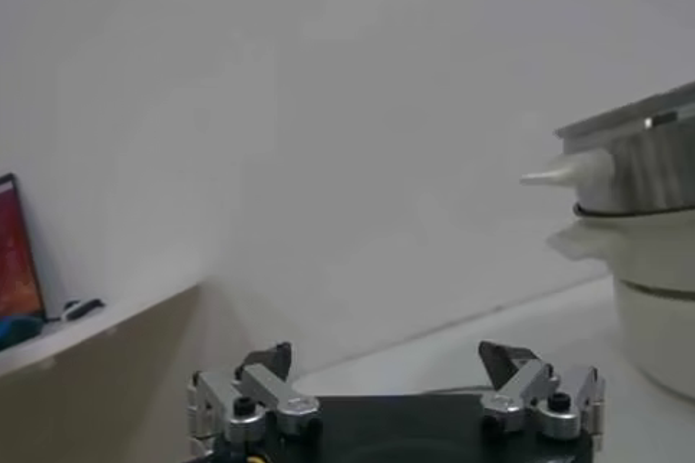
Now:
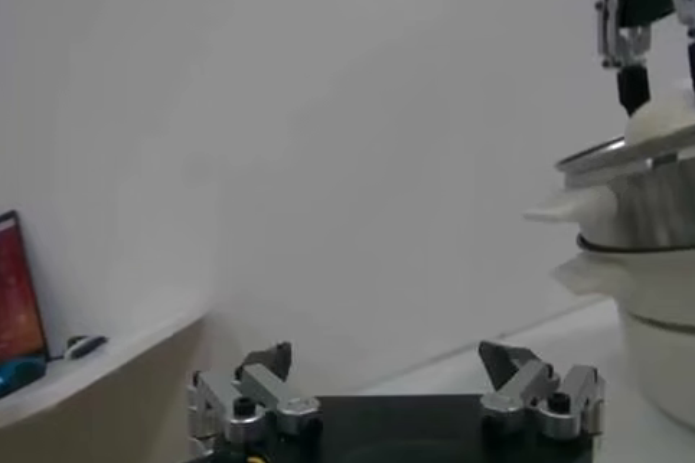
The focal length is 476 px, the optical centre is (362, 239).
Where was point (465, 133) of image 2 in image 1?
[466, 105]
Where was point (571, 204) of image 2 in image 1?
[569, 166]
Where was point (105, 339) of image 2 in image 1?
[101, 303]
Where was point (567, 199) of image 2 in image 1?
[565, 162]
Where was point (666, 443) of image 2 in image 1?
[654, 410]
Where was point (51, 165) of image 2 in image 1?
[49, 128]
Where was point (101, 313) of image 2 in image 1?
[98, 278]
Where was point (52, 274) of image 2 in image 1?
[50, 238]
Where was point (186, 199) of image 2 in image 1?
[184, 166]
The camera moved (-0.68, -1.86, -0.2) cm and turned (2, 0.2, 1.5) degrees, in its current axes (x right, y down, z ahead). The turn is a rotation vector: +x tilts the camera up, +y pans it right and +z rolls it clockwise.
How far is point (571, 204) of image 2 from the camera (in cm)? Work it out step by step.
Same point in image 1: (569, 166)
Lens distortion: small
Corrected for the turn = (569, 166) rotated by (-2, -0.2, -1.5) degrees = (564, 178)
Shift in y = 178 - 204 = -26 px
Pixels from centre = 178 - 239 = -61 px
Depth = (focal length * move down - pixels from centre * move ahead) / shift = (476 * (-1.86) - (-61) * (-0.2)) / (-26) = (-885.36 - 12.2) / (-26) = -897.56 / (-26) = 34.5 cm
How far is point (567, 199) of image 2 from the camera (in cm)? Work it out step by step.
Same point in image 1: (565, 162)
Lens distortion: small
Corrected for the turn = (565, 162) rotated by (-2, -0.2, -1.5) degrees = (560, 174)
Shift in y = 174 - 199 = -25 px
Pixels from centre = 174 - 239 = -65 px
Depth = (focal length * move down - pixels from centre * move ahead) / shift = (476 * (-1.86) - (-65) * (-0.2)) / (-25) = (-885.36 - 13) / (-25) = -898.36 / (-25) = 35.9 cm
